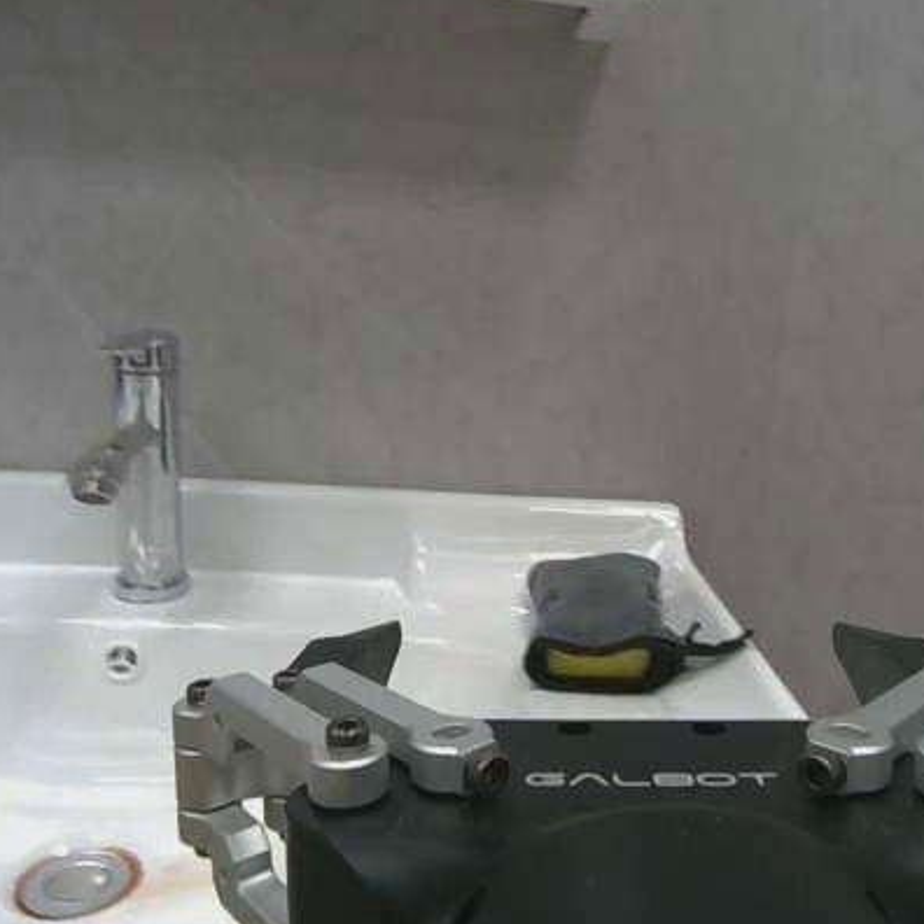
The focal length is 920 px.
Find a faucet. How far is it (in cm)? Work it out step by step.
Location: (152, 547)
Opposite edges: (120, 337), (131, 601)
Size in the image = √((131 − 120)² + (601 − 337)²) = 264 px
Real size ≈ 19.1 cm
Distance from the camera = focal length × real size ÷ size in the image = 920 × 19.1 ÷ 264 = 66.6 cm
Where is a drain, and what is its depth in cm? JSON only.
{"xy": [85, 880], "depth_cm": 54.9}
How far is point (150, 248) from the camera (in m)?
0.689
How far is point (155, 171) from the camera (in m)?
0.680
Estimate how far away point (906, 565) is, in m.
0.831
